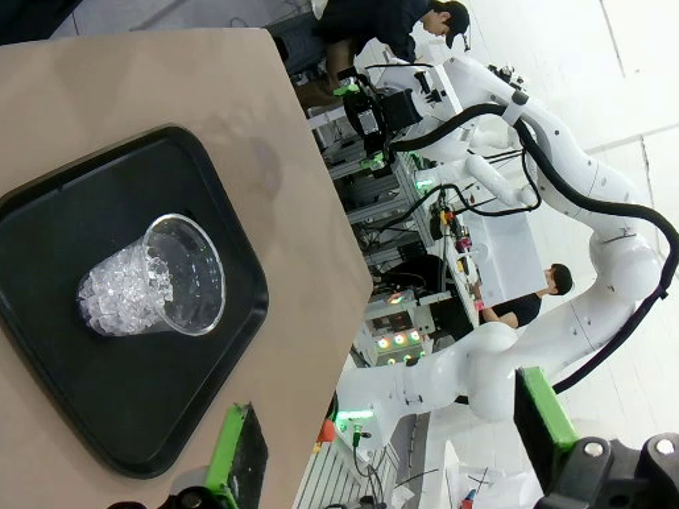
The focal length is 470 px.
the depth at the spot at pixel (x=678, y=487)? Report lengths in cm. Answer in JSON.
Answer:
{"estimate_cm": 7.4}
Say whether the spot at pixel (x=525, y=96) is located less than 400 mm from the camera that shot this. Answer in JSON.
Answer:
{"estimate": false}
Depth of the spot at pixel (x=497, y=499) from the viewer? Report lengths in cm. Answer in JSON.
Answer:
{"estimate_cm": 103.8}
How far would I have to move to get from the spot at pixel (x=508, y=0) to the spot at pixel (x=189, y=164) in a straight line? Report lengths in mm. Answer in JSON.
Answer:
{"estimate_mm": 3676}
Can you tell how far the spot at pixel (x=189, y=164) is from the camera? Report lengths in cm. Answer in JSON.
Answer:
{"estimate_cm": 55.2}
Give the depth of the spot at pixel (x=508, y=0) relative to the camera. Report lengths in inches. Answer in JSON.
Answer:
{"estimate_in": 129.3}
